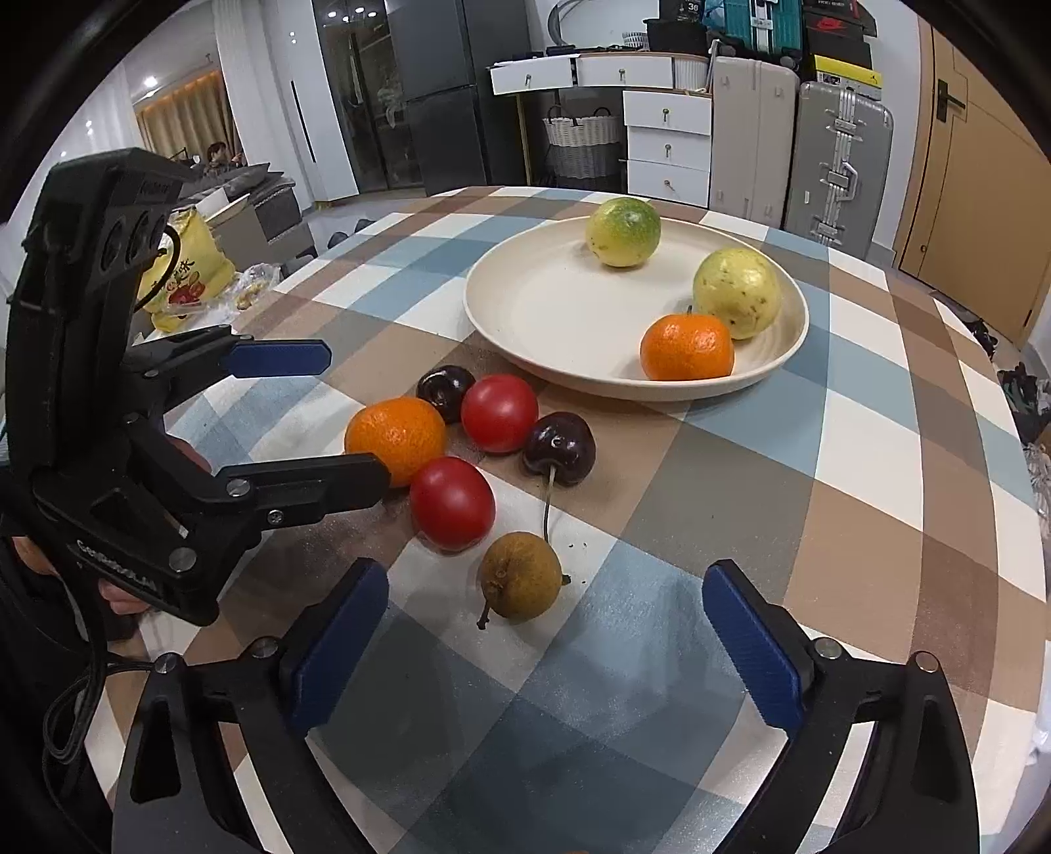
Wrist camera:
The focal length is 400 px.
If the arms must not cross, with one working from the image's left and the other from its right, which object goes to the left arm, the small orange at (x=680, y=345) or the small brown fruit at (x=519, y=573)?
The small brown fruit
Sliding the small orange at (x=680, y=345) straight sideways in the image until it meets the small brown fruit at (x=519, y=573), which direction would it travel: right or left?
Left
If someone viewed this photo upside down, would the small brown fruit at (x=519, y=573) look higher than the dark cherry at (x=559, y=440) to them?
Yes
